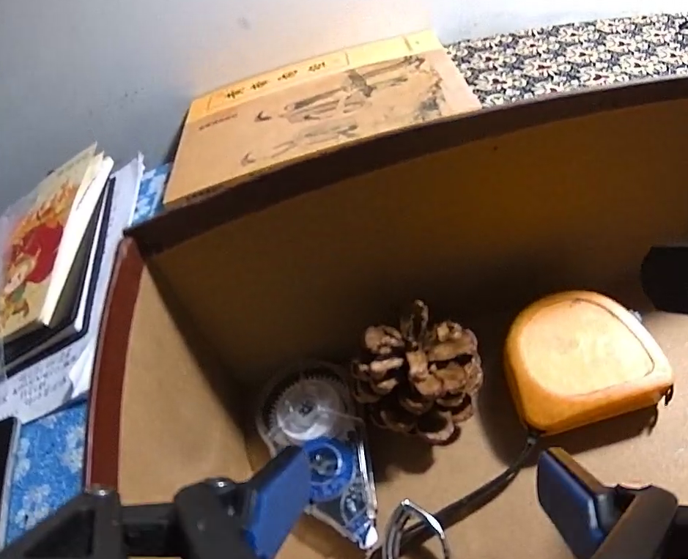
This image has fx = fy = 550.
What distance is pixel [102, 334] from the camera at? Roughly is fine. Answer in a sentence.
Relative to the camera, pixel [102, 334] sits at a depth of 15 cm.
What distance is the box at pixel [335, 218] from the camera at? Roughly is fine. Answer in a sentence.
Relative to the camera, the box at pixel [335, 218] sits at a depth of 19 cm.
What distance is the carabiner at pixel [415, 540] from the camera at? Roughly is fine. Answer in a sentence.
Relative to the camera, the carabiner at pixel [415, 540] sits at a depth of 18 cm.
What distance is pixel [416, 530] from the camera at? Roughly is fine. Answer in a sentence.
Relative to the camera, pixel [416, 530] sits at a depth of 18 cm.
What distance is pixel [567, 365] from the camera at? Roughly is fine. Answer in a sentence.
Relative to the camera, pixel [567, 365] sits at a depth of 19 cm.
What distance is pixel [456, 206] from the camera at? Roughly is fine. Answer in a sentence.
Relative to the camera, pixel [456, 206] sits at a depth of 19 cm.
